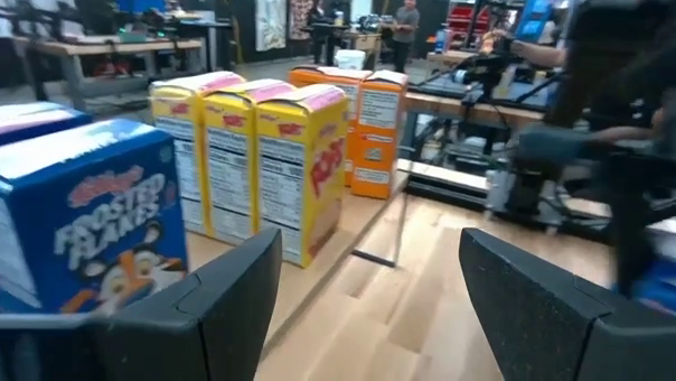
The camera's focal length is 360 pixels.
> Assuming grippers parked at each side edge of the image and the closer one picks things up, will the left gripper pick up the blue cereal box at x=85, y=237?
Yes.
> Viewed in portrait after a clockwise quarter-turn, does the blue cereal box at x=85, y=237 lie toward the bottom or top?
Top.
